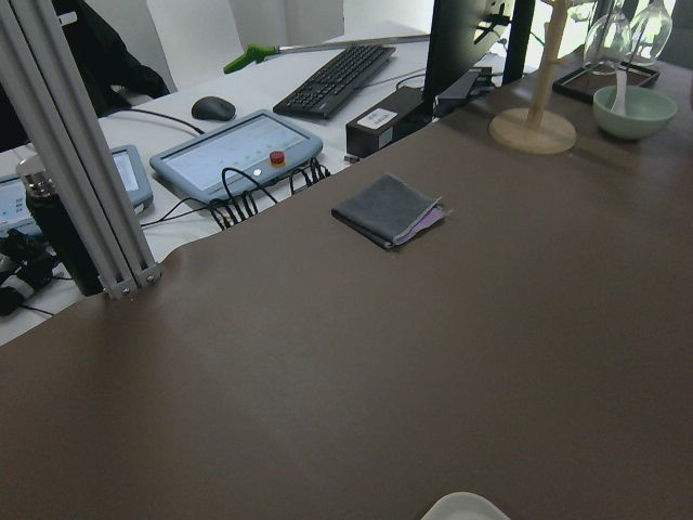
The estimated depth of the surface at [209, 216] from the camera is 90.9 centimeters.
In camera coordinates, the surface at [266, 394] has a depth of 52.4 centimeters.
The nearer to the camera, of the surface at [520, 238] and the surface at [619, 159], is the surface at [520, 238].
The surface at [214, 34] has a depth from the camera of 200.6 centimeters.
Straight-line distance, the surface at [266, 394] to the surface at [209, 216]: 47.4 centimeters.
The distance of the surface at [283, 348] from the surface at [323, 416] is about 9.8 centimeters.
